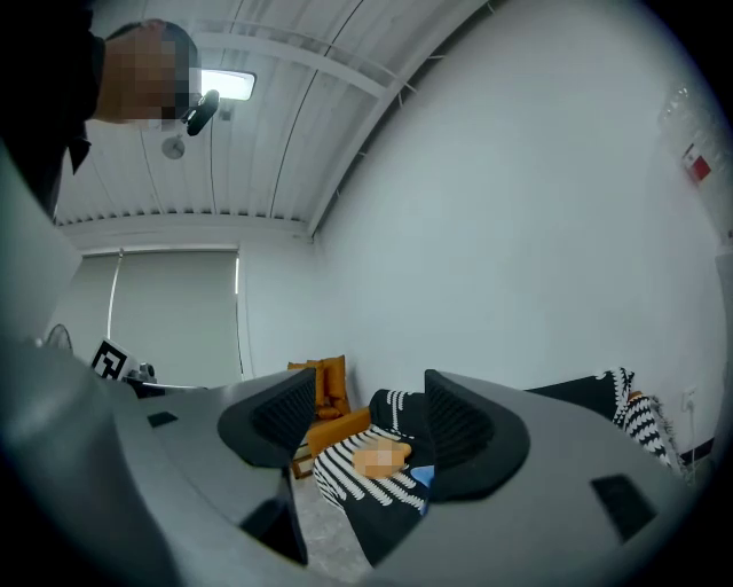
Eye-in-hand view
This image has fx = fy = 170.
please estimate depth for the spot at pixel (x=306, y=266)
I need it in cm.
Around 223.5 centimeters.
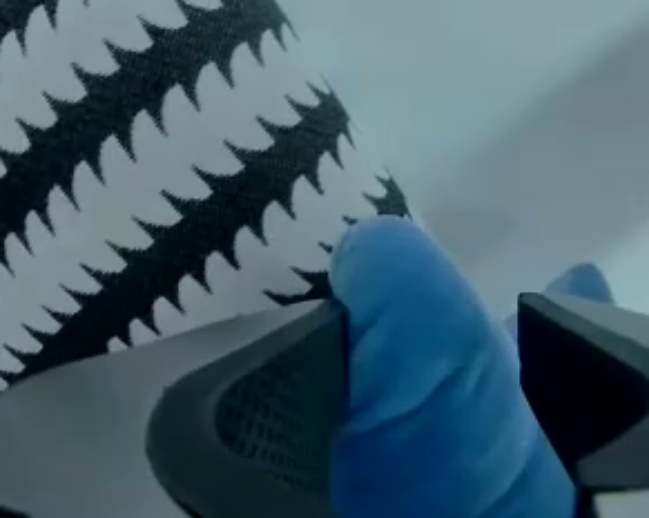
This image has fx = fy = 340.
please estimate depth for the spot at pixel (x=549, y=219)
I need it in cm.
Around 23.1 centimeters.
